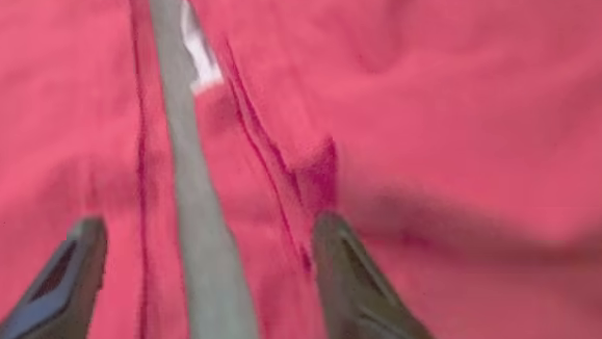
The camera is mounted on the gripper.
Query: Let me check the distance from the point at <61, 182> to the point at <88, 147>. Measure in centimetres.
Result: 1.4cm
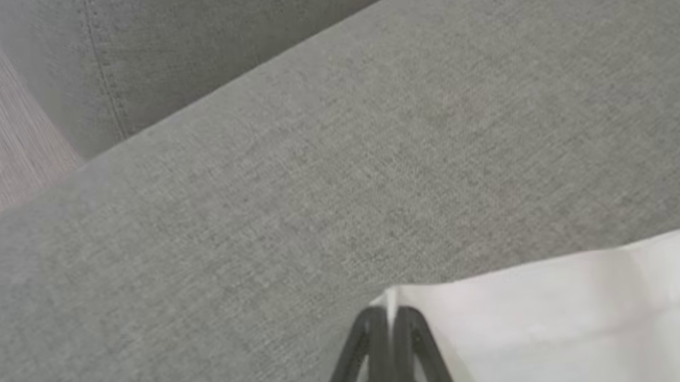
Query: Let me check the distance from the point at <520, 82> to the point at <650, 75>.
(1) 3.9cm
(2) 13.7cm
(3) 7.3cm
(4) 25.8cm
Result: 1
